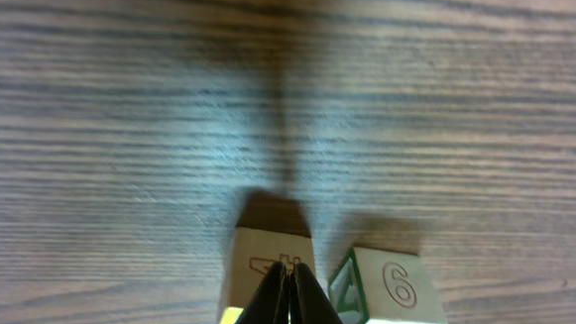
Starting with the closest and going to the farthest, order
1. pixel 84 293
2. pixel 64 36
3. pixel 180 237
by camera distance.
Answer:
1. pixel 64 36
2. pixel 180 237
3. pixel 84 293

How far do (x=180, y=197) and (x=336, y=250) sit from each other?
6.3 cm

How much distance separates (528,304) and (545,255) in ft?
0.147

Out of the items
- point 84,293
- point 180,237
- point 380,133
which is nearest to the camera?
point 380,133

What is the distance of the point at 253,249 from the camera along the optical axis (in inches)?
4.36

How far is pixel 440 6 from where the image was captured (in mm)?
73

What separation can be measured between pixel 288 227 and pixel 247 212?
0.017 m

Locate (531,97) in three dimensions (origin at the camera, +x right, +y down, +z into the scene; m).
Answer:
(0.068, -0.018, 0.089)

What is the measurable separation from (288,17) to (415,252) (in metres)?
0.105

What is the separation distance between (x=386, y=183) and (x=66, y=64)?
0.317ft

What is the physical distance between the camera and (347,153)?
0.098m

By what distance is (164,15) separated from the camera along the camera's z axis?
7.2 cm

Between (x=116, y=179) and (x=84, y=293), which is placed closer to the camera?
(x=116, y=179)

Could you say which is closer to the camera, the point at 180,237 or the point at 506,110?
the point at 506,110

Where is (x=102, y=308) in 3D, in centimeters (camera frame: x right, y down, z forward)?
(-8.7, 6.9, 15.0)

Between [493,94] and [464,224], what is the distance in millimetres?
55

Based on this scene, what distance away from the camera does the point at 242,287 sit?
0.099m

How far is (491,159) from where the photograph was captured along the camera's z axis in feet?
0.335

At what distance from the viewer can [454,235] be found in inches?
4.94

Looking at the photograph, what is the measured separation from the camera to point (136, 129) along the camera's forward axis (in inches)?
3.56

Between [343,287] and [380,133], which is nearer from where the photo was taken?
[380,133]

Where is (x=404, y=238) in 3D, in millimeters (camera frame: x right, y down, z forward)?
(46, 30, 125)

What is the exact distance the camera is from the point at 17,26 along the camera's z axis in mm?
72
